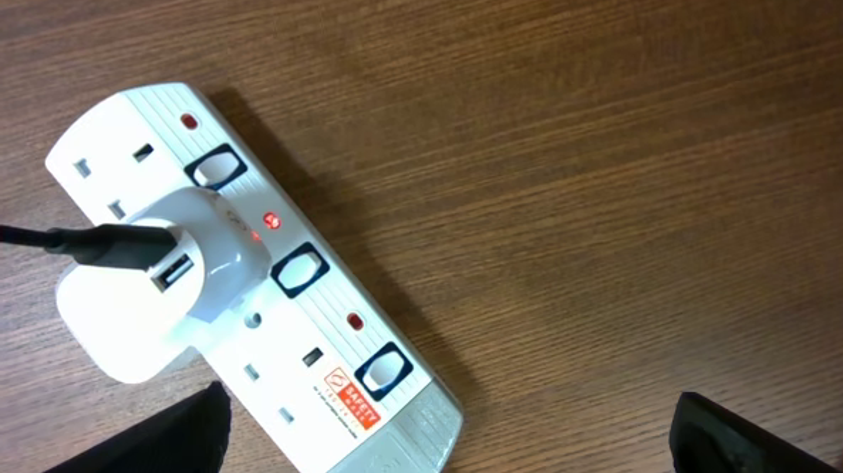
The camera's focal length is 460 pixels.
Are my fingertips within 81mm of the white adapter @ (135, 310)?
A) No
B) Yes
A
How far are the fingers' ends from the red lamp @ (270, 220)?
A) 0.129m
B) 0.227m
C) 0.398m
A
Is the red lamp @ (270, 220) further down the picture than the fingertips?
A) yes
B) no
B
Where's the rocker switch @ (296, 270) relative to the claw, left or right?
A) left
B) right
A
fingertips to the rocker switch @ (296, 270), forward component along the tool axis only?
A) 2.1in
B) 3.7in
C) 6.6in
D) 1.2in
B
